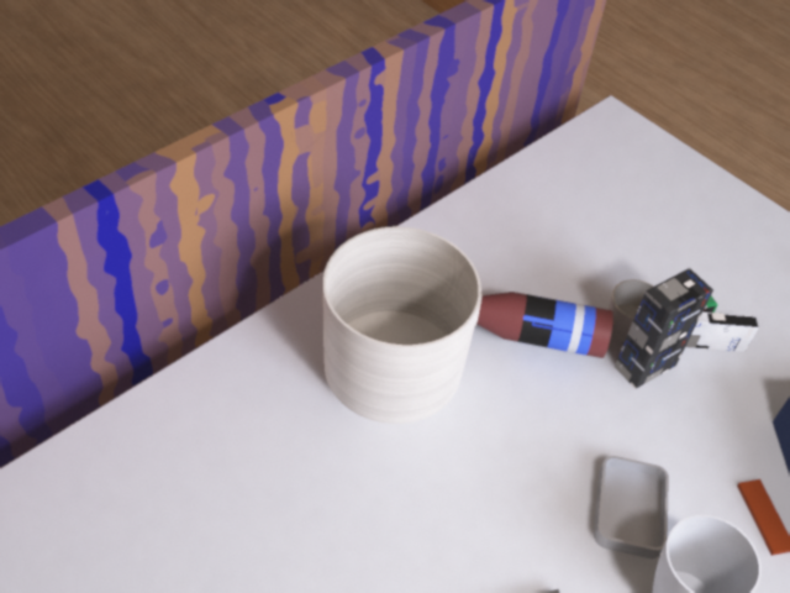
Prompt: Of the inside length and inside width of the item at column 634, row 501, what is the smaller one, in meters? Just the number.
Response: 0.048

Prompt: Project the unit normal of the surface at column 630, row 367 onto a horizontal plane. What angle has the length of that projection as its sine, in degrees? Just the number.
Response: 90

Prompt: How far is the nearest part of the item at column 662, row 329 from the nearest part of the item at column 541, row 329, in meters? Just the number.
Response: 0.012

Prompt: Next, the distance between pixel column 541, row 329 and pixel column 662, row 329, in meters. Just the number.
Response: 0.105

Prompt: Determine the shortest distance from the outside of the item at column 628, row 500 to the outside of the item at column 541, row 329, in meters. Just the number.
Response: 0.097

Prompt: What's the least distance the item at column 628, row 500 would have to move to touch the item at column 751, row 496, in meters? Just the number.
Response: 0.060

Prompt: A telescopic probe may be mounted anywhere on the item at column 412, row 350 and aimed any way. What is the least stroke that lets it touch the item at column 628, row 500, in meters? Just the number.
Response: 0.133

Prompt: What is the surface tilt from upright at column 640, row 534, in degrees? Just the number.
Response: 90

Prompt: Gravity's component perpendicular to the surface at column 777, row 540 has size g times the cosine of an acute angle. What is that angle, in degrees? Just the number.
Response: 1

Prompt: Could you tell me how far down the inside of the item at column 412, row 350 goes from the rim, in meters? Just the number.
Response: 0.103

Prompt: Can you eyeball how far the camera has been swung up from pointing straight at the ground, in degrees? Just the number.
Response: 40

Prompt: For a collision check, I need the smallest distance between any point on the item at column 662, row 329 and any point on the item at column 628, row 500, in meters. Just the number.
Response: 0.080

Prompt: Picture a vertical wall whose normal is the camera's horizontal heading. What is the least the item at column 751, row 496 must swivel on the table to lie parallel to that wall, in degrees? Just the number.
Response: 77

